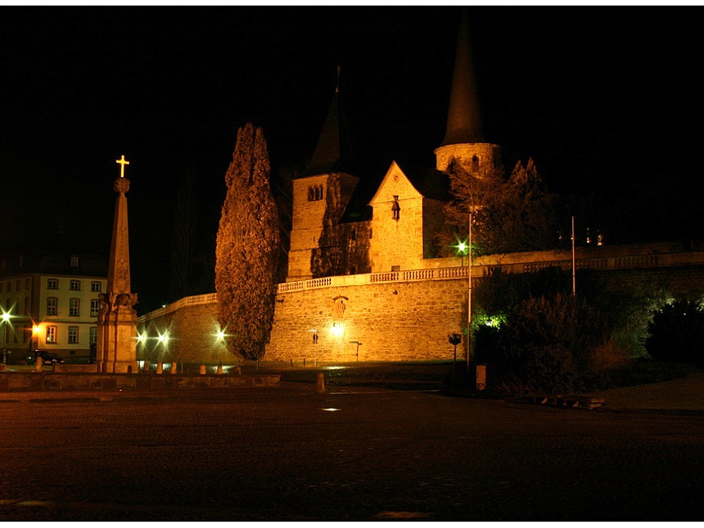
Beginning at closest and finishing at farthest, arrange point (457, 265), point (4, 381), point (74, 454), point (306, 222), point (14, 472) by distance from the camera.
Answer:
1. point (14, 472)
2. point (74, 454)
3. point (4, 381)
4. point (457, 265)
5. point (306, 222)

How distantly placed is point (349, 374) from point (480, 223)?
20.2m

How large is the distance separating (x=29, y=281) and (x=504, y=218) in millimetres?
42632

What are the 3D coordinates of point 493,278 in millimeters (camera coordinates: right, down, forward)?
(7221, 726, 43677)

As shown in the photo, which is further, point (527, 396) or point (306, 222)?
point (306, 222)

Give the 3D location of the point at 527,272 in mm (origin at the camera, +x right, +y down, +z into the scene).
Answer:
(8711, 431, 42517)

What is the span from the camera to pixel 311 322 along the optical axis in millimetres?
53274

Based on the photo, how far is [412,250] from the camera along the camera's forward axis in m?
60.2

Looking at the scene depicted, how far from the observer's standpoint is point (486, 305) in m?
43.3

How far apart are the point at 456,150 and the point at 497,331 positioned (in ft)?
127

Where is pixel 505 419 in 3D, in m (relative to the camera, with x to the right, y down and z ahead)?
(3.16, 3.19, 17.64)

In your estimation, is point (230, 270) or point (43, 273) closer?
point (230, 270)

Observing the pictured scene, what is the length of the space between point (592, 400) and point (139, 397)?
11820mm

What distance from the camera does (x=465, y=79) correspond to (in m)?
68.8

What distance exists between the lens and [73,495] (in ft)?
26.2

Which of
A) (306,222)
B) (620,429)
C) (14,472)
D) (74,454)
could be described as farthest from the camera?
(306,222)

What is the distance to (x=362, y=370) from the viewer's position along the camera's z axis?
135 ft

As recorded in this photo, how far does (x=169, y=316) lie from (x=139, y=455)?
5671 cm

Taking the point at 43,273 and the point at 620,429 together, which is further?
the point at 43,273

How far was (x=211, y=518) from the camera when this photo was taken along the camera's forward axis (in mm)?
6999

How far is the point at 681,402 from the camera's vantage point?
21851 millimetres

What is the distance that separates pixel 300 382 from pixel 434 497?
89.2ft

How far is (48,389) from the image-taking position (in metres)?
22.8
